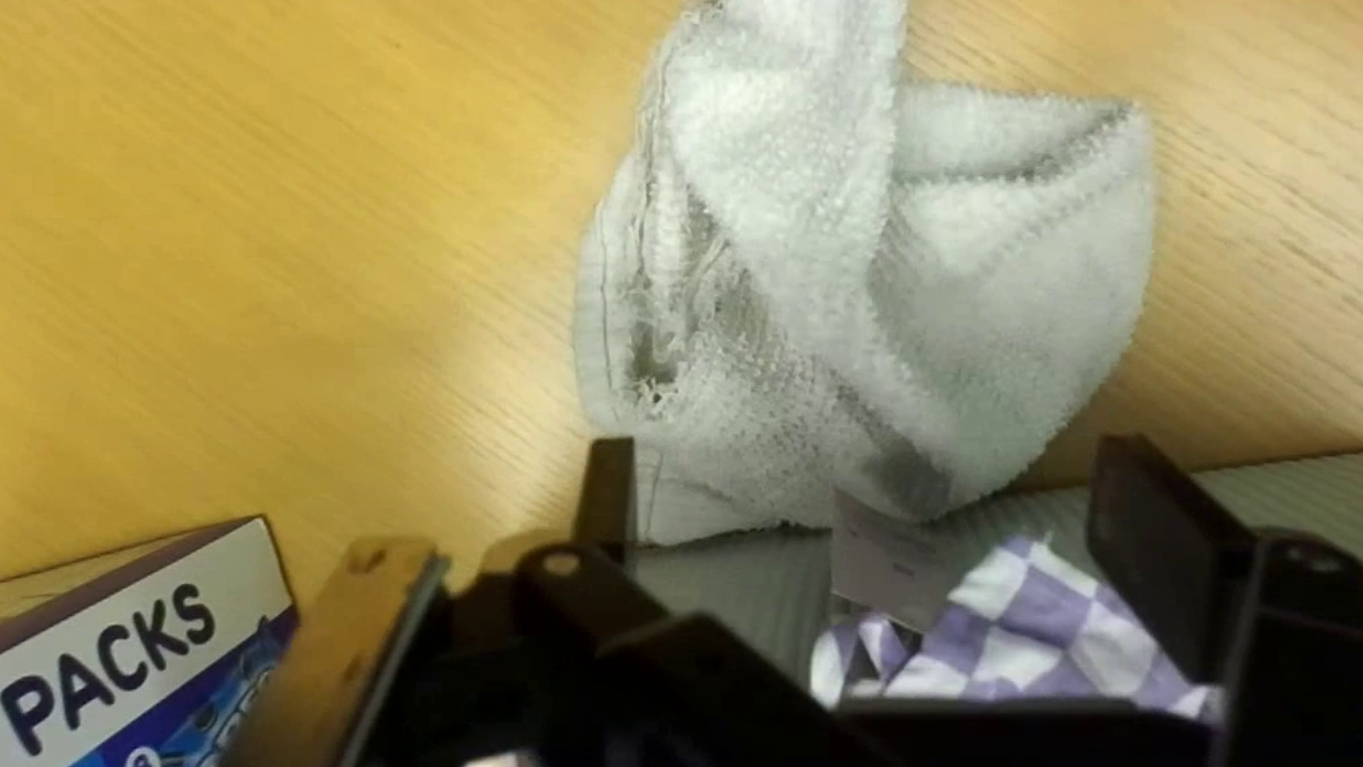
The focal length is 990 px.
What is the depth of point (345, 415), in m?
0.40
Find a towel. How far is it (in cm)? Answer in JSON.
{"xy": [779, 233], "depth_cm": 26.5}
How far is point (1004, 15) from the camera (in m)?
0.34
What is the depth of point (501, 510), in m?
0.40
